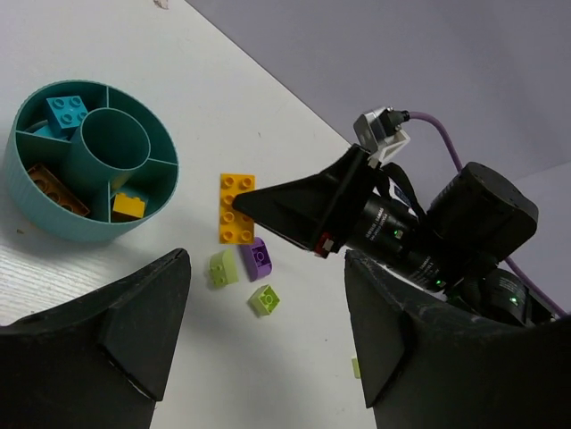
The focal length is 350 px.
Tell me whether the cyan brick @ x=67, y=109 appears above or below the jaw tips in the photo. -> The cyan brick @ x=67, y=109 appears above the jaw tips in the photo.
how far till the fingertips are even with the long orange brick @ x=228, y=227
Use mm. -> Around 110 millimeters forward.
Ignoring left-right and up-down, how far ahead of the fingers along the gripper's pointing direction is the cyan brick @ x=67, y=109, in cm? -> Looks like 20.9 centimeters.
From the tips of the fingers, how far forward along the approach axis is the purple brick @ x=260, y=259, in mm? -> 202 millimeters in the pointing direction.
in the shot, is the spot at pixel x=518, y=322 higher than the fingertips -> No.
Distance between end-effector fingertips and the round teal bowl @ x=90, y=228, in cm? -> I'd put it at 23.8 centimeters.
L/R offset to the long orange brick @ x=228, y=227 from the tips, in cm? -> It's 4.0 centimeters left.
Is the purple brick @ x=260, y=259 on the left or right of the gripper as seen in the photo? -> Looks like left.
